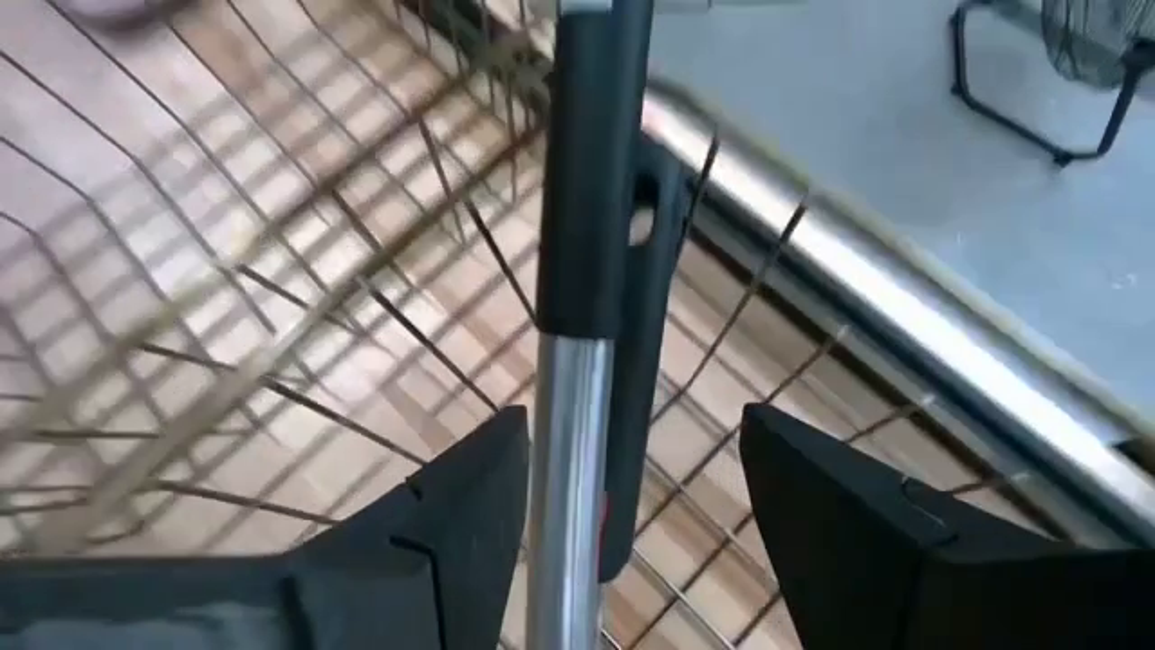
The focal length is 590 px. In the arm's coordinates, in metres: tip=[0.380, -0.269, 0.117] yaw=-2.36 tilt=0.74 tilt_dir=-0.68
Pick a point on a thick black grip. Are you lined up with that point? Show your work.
Thick black grip: at (659, 186)
Where the gripper would land if it went straight down: (646, 455)
Error right in the image ≈ 0.005 m
Error up in the image ≈ 0.056 m
Image right, in the arm's axes = (cos(yaw), sin(yaw)) = (cos(-2.36), sin(-2.36)) = (-0.710, -0.704)
Image up, in the arm's axes = (-sin(yaw), cos(yaw)) = (0.704, -0.710)
Move = error right × image right + error up × image up = 0.005 × (-0.710, -0.704) + 0.056 × (0.704, -0.710) = (0.036, -0.043) m
Target = tip + move = (0.380, -0.269) + (0.036, -0.043) = (0.416, -0.312) m
Length of the move = √(0.036² + (-0.043)²) = 0.056 m
Lined up (within 0.02 m)? 0.056 ≥ 0.02, so no
